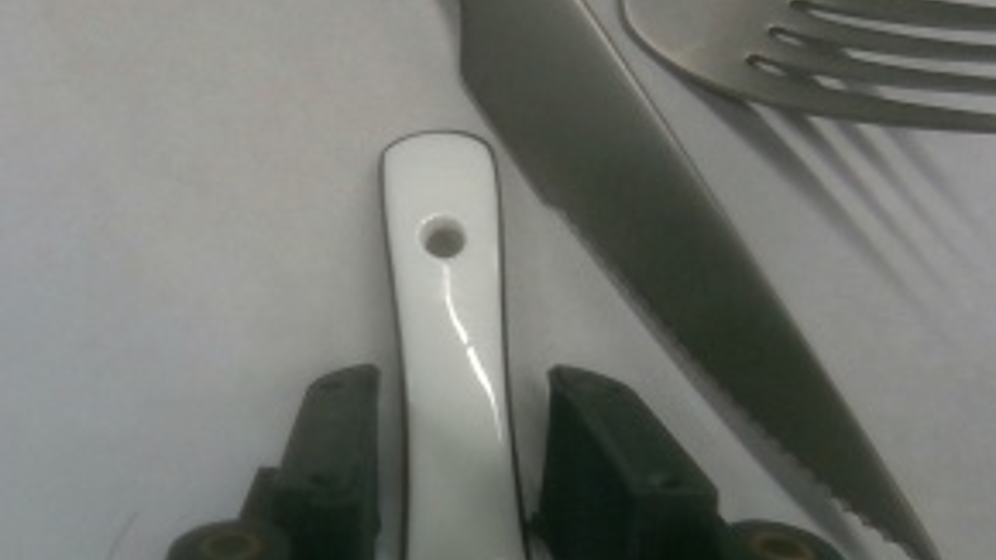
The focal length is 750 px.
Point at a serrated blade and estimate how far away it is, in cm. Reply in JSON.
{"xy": [558, 91], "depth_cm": 11.6}
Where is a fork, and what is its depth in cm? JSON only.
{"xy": [795, 39], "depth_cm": 11.7}
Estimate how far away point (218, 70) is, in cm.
11.9
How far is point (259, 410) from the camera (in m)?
0.12
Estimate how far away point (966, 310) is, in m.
0.12
